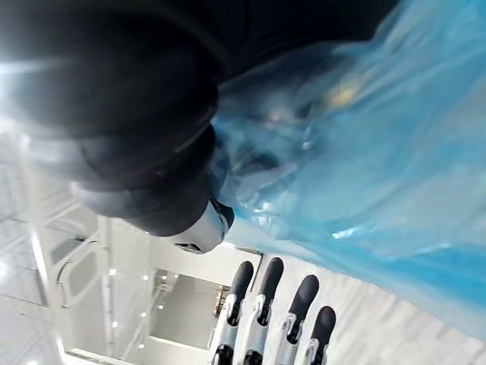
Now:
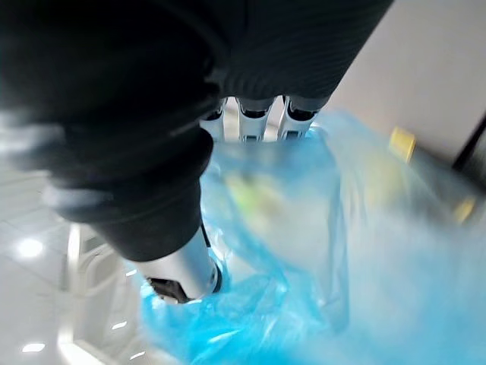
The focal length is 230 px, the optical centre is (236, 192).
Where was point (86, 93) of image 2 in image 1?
on the gripper
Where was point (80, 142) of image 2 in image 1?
on the gripper
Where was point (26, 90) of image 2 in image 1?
on the gripper
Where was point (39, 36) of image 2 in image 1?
on the gripper
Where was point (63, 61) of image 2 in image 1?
on the gripper
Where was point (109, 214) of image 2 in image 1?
on the gripper
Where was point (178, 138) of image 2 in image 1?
on the gripper
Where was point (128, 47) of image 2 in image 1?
on the gripper
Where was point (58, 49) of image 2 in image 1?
on the gripper
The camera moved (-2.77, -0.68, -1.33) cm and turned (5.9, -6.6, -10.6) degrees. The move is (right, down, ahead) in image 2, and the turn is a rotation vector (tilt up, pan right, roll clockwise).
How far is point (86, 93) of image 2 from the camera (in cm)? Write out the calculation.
In image 1: it moves with the camera, so can't triangulate
Depth: about 4.7 cm
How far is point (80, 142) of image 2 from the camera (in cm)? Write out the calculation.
In image 1: it moves with the camera, so can't triangulate
Depth: about 5.1 cm
